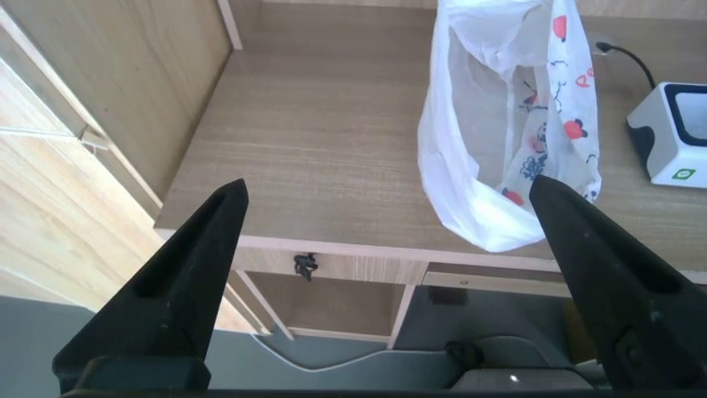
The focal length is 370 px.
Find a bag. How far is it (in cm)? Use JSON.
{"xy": [508, 122], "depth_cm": 47.5}
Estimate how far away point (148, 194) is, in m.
0.426
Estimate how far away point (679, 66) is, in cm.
54.2
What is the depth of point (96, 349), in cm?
6.9
